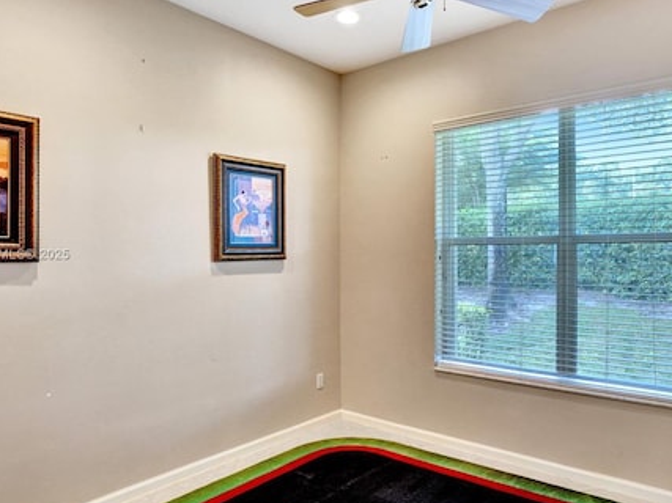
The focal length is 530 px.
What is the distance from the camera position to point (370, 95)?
13.1 feet

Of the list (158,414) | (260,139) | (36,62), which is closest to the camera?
(36,62)

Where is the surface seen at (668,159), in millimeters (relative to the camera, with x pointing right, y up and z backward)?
(1737, 481, -2639)

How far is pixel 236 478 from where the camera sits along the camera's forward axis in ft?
10.4

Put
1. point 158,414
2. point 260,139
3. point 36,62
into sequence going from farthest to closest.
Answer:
1. point 260,139
2. point 158,414
3. point 36,62

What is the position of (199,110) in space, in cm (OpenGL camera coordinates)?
(-82, 85, -325)

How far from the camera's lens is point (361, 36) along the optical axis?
348 centimetres

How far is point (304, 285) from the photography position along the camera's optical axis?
12.9 ft

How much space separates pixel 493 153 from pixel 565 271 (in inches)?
34.9

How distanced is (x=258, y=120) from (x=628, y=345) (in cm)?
268

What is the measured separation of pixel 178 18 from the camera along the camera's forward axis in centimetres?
314

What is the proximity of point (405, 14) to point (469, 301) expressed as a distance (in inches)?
73.0

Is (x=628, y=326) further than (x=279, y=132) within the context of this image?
No

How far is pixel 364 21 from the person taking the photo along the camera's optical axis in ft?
10.6

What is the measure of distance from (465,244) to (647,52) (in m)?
1.51

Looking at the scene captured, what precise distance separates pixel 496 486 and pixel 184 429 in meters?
1.85

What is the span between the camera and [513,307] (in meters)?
3.27

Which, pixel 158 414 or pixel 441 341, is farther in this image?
pixel 441 341

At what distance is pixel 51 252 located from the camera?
2646mm

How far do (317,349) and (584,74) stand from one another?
103 inches

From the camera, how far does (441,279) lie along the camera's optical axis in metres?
3.62

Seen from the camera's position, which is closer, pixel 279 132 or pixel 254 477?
pixel 254 477

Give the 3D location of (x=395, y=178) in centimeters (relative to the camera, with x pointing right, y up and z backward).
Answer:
(44, 54, -384)
